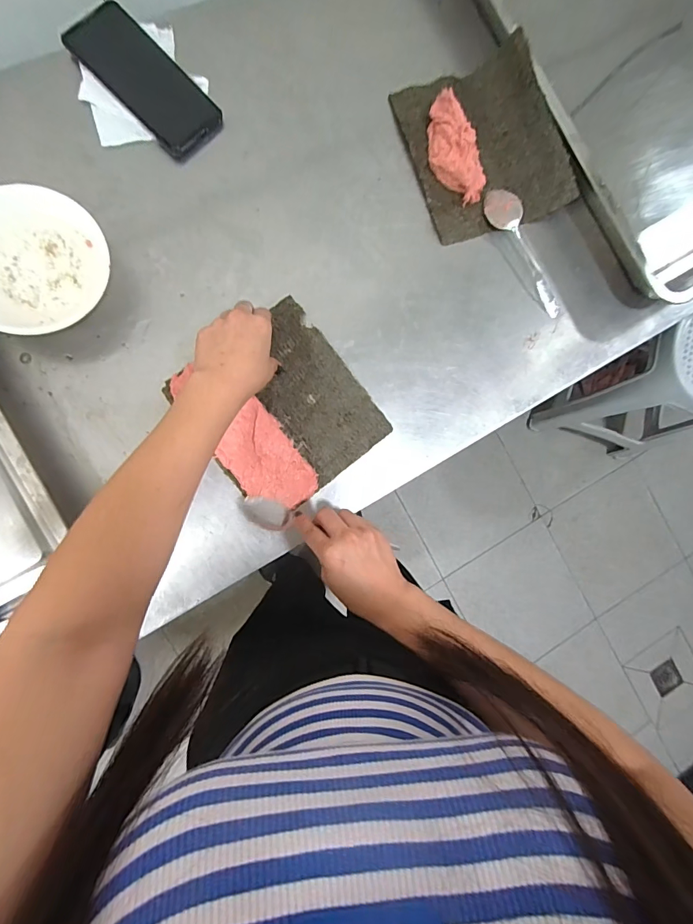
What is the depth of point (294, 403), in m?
0.460
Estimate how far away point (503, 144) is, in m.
0.486
